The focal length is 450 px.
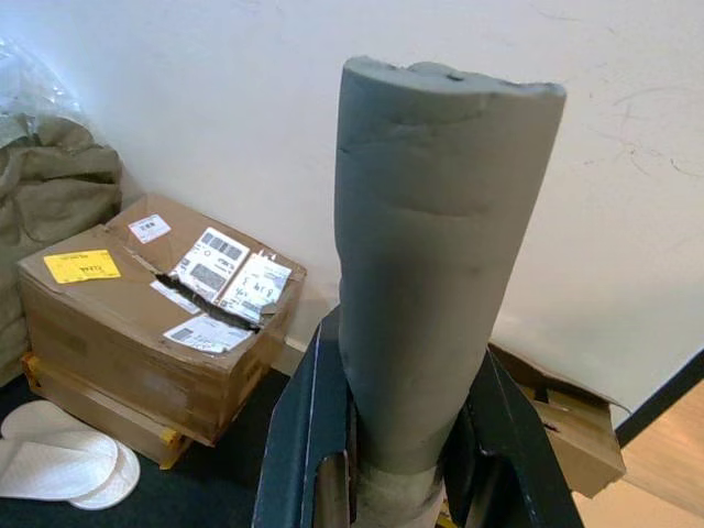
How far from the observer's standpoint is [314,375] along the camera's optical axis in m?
0.073

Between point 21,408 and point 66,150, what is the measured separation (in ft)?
1.531

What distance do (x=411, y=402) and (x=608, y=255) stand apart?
70.6 cm

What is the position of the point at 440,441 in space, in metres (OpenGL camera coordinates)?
(0.015, -0.030, -0.073)

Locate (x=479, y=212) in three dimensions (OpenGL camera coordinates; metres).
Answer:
(0.020, 0.007, -0.071)

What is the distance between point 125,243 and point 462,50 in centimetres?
63.4

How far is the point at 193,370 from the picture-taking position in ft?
2.132

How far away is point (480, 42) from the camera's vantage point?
59.1 centimetres

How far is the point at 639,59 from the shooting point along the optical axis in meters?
0.549

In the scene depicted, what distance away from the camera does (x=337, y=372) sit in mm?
72

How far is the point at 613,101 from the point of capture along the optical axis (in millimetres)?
576

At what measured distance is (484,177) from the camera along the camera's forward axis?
68 millimetres

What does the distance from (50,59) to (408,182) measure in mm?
1009

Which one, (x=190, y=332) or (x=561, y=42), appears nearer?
(x=561, y=42)

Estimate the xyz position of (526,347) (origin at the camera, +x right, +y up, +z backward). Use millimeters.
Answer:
(307, -153, -779)

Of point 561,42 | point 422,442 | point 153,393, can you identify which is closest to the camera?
point 422,442

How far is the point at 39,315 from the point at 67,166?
0.266 metres

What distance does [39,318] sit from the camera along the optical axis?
68.3cm

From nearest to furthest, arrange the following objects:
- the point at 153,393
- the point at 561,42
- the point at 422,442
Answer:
the point at 422,442 → the point at 561,42 → the point at 153,393

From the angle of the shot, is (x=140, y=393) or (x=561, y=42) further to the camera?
(x=140, y=393)

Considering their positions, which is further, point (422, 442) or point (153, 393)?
point (153, 393)

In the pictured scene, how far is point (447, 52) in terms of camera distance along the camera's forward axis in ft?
1.992

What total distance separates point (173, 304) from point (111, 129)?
1.242 feet
